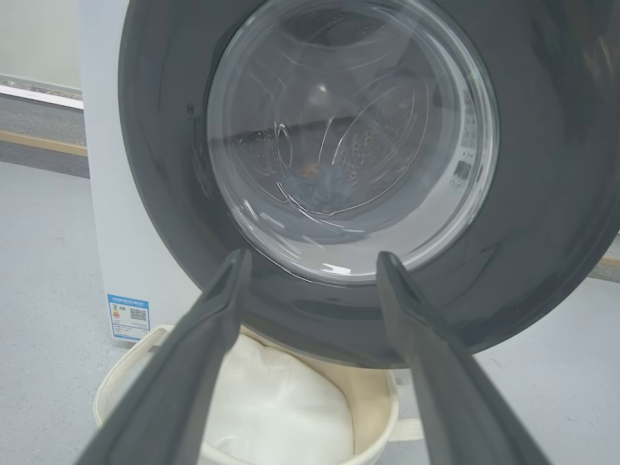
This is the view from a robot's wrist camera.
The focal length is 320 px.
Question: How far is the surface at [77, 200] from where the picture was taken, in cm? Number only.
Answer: 102.8

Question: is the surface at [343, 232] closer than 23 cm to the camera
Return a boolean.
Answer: false

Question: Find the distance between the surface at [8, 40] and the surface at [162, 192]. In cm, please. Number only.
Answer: 138.3

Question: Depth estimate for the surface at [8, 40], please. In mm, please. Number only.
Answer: 1149

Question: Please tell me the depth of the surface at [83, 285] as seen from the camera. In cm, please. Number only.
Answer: 73.7

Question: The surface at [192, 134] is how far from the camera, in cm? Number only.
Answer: 39.1

